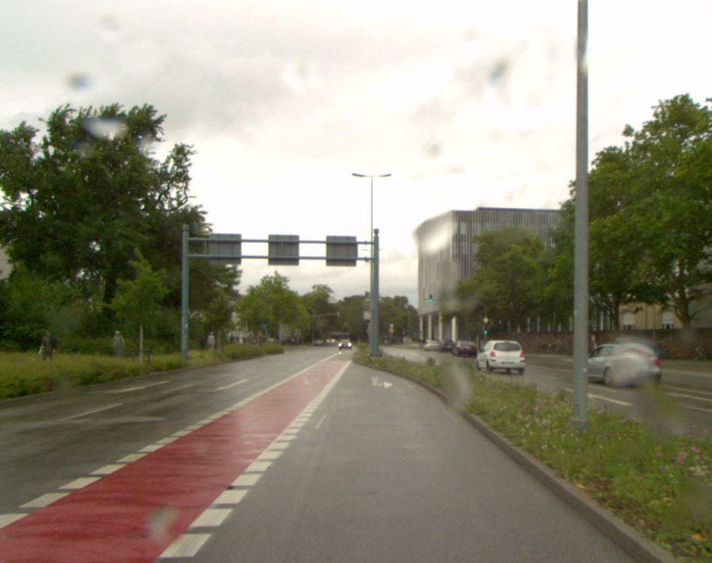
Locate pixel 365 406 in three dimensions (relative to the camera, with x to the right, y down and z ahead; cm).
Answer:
(28, 303, 1401)

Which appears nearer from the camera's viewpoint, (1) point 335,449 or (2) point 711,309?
(1) point 335,449

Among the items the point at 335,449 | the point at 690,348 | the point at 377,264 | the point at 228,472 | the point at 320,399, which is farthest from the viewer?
the point at 690,348

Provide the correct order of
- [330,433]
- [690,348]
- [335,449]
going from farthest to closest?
[690,348]
[330,433]
[335,449]

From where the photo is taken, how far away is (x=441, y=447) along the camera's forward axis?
8673 millimetres

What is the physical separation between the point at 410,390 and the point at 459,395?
11.2 feet

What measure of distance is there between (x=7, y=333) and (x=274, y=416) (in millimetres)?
26359

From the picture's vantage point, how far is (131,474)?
24.8ft

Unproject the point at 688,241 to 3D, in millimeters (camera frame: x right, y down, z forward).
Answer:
(20415, -2352, 35445)

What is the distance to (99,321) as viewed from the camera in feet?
143

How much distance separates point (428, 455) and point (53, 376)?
48.1 feet

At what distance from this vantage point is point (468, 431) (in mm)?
10190

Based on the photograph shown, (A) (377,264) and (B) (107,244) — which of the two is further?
(B) (107,244)

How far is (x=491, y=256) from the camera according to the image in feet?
246

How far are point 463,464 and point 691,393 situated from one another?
14.3 m

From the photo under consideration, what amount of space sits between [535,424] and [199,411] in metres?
8.68

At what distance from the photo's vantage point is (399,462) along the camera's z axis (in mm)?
7704

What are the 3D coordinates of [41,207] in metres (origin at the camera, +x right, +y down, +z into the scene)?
(-23.55, -5.33, 47.11)

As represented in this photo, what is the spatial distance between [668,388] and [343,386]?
10.6 meters

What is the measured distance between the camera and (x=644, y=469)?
19.7ft

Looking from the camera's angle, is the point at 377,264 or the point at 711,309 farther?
the point at 711,309

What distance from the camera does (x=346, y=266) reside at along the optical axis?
34.6m

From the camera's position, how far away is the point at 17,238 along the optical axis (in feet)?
135
